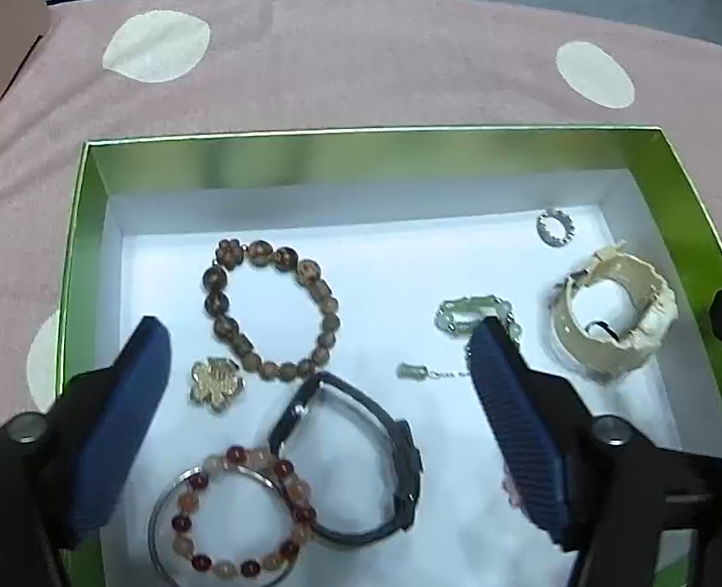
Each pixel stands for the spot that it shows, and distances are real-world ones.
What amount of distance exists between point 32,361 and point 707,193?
0.43 m

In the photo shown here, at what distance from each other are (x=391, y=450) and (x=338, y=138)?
5.19 inches

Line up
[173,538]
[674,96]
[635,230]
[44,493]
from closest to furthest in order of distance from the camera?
[44,493]
[173,538]
[635,230]
[674,96]

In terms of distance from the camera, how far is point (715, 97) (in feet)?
1.26

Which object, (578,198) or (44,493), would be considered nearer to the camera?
(44,493)

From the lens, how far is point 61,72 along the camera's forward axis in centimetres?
27.1

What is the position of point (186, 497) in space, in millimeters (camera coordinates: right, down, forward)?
(-66, 84, 194)

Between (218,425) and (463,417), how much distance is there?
0.349 ft

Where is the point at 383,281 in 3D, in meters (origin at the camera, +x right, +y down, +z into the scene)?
(0.011, -0.006, 0.255)

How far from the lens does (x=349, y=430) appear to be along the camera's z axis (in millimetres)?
224

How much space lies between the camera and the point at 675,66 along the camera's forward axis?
388 mm

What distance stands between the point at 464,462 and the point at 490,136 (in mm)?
143

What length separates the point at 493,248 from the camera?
0.894 feet

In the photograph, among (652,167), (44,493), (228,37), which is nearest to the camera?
(44,493)

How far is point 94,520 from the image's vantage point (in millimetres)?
72

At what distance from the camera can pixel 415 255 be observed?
10.36 inches

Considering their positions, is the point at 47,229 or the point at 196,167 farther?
the point at 47,229

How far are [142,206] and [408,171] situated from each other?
118 mm

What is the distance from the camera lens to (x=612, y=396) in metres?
0.25

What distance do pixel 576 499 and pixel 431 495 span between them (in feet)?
0.51

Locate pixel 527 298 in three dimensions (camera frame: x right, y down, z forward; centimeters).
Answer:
(8.6, 0.5, 26.6)

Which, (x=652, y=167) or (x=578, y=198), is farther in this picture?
(x=578, y=198)

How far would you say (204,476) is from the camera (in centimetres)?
19.6
